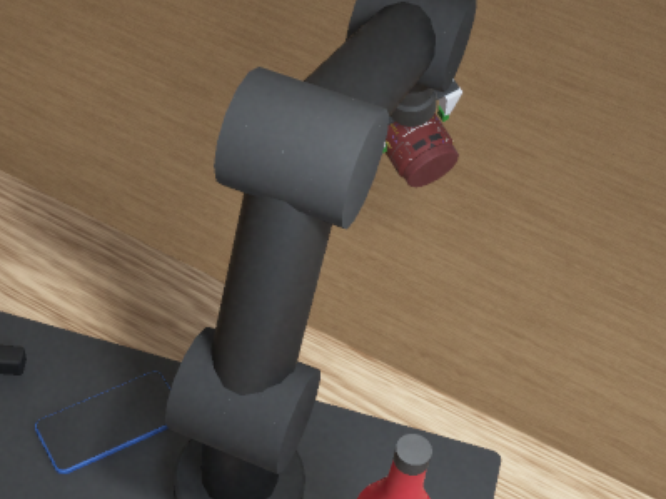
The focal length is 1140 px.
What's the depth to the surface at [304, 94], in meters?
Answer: Measured from the camera, the surface at [304, 94] is 0.95 meters away.
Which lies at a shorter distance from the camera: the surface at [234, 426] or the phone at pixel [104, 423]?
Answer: Weighing the surface at [234, 426] against the phone at pixel [104, 423] for camera distance, the nearer is the surface at [234, 426].
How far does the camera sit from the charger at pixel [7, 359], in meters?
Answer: The charger at pixel [7, 359] lies at roughly 1.29 meters from the camera.
